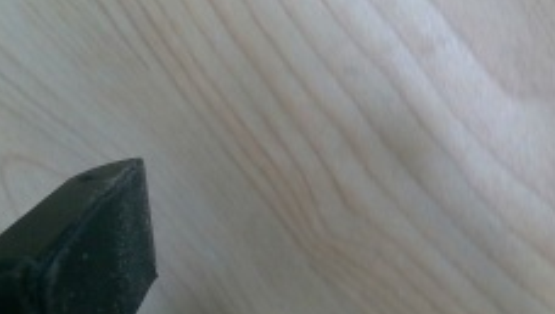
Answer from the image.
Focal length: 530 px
Pixel (20,25) and pixel (512,225): distance (millimeters)? Roughly is fine. Number only. Answer: 141
Find the distance between pixel (149,113) and pixel (490,251). Answer in millimeters. Roughly is fine. Number only. Answer: 103
How far off is pixel (20,25) from whoever took this picture (millimeters)? Roughly is fine. Number only. Answer: 138
For this image, determine the depth of pixel (305,164). Answer in millimeters. Roughly is fine. Number only. Answer: 144
Estimate the real-world distance between pixel (446,101) and pixel (432,23). Answer in millimeters. Roughly is fine. Number only. Answer: 21
Is pixel (432,23) less than 81 millimetres out from the lens? Reply YES or NO. Answer: NO.
